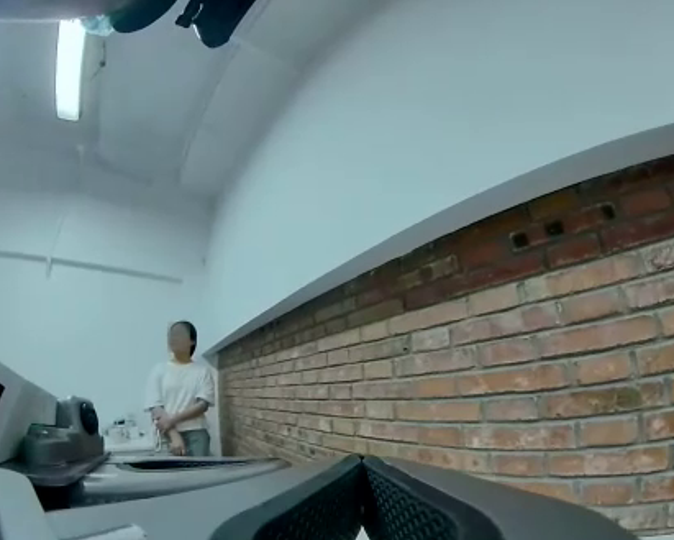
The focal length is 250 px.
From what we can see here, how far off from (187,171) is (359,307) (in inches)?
96.59

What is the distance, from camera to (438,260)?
0.599 m

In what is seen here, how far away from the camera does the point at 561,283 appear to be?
36.4 cm

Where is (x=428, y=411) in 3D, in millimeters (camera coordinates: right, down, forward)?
(215, 327, 491)

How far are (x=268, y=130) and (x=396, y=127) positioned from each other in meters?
1.376

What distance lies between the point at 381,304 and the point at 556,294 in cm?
45.0

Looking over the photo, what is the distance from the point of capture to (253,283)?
1167mm

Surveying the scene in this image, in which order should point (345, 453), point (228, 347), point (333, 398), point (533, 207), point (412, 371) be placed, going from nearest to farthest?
1. point (533, 207)
2. point (412, 371)
3. point (345, 453)
4. point (333, 398)
5. point (228, 347)

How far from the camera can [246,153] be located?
2.047 metres

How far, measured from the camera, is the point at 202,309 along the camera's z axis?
6.918 feet

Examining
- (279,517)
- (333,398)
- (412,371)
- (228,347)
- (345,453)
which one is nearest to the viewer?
(279,517)

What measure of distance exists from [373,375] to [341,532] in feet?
2.067

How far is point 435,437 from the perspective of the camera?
454 millimetres

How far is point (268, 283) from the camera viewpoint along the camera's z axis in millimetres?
1028

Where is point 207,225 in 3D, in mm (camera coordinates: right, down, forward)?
(-1352, -500, 2546)

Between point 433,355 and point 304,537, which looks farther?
point 433,355

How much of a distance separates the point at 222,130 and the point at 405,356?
2301 millimetres

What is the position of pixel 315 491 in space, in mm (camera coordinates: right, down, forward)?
(-10, 78, 66)

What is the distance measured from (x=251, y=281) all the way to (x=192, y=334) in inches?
31.33

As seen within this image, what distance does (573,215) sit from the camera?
0.376m

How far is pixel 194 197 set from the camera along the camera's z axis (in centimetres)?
257.5

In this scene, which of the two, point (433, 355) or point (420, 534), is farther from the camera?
point (433, 355)

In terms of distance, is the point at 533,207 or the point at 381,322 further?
the point at 381,322
